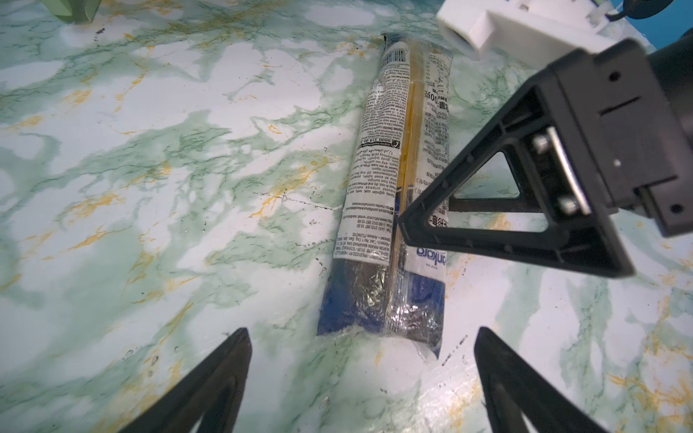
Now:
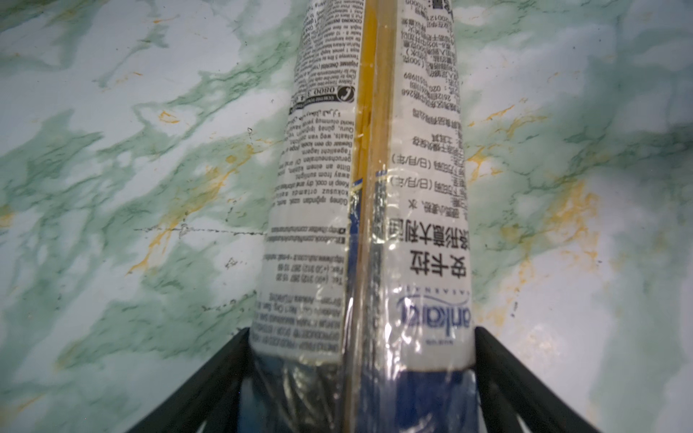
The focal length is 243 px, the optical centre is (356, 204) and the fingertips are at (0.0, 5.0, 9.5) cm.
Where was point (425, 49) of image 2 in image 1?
[435, 129]
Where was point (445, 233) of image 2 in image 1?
[437, 220]
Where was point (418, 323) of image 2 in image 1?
[423, 255]
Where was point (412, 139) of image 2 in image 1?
[426, 172]
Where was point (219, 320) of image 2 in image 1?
[305, 252]
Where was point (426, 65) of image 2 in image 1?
[435, 137]
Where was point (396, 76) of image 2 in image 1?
[421, 141]
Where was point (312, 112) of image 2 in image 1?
[378, 149]
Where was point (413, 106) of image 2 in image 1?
[427, 157]
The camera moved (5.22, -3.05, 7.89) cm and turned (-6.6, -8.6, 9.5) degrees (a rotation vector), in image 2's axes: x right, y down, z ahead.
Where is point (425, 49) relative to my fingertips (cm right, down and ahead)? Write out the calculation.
Match in image 1: (435, 129)
Lens distortion: small
Without the rotation = (435, 129) rotated by (6.6, 8.6, -9.5) degrees = (465, 75)
Parallax in x = 465 - 425 = 40 px
Pixels from centre = 465 - 356 = 109 px
Depth = (focal length * move right - pixels from centre * move ahead) / parallax = (243 * 5.22 - 109 * 7.89) / 40 = (1268.46 - 860.01) / 40 = 408.45 / 40 = 10.2 cm
Right of the camera ~ 2.9 cm
Down from the camera ~ -6.1 cm
From the fingertips = (right, down, depth) - fingertips = (2.9, -6.1, 10.2) - (0.0, 5.0, 9.5) = (2.9, -11.1, 0.7) cm
Between the fingers? no
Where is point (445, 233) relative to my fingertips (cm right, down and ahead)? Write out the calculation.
Match in image 1: (437, 220)
Lens distortion: small
Without the rotation = (437, 220) rotated by (6.6, 8.6, -9.5) degrees = (479, 174)
Parallax in y = 174 - 233 = -59 px
Pixels from centre = 174 - 204 = -30 px
Depth = (focal length * move down - pixels from centre * move ahead) / parallax = (243 * (-3.05) - (-30) * 7.89) / (-59) = (-741.15 - (-236.7)) / (-59) = -504.45 / (-59) = 8.5 cm
Right of the camera = (x - centre x) * depth / focal length = (445 - 356) * 8.5 / 243 = 3.1 cm
Down from the camera = (y - centre y) * depth / focal length = (233 - 204) * 8.5 / 243 = 1.0 cm
From the fingertips = (right, down, depth) - fingertips = (3.1, 1.0, 8.5) - (0.0, 5.0, 9.5) = (3.1, -4.0, -1.0) cm
Between the fingers? no
